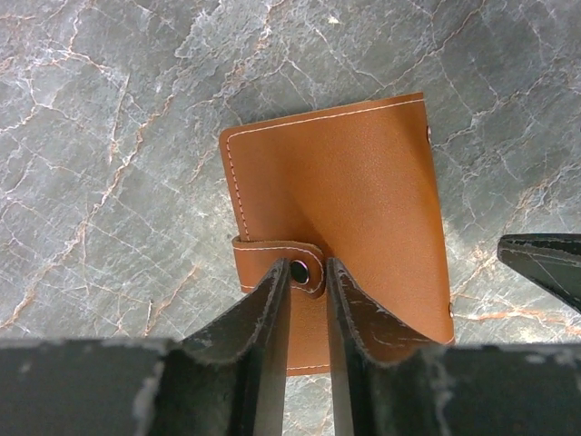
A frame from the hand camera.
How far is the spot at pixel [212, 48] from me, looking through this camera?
6.0 in.

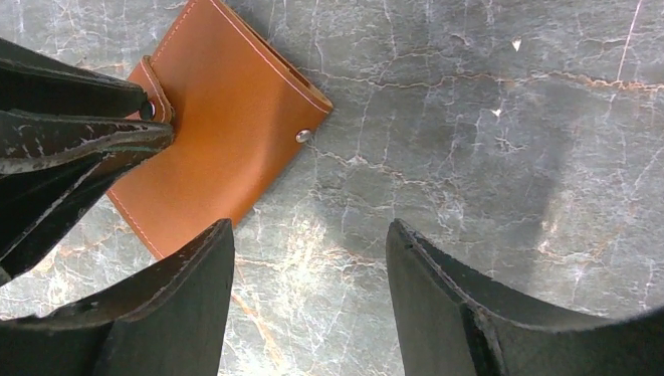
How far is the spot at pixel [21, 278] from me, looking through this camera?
10.0 in.

